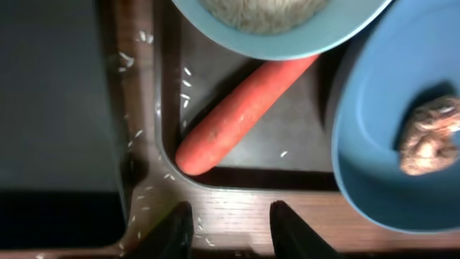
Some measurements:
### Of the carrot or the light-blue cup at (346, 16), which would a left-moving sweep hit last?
The carrot

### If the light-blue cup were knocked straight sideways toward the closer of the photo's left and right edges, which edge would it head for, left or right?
Right

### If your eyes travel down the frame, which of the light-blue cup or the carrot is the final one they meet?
The carrot

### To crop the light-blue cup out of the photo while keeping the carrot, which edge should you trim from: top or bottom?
Top

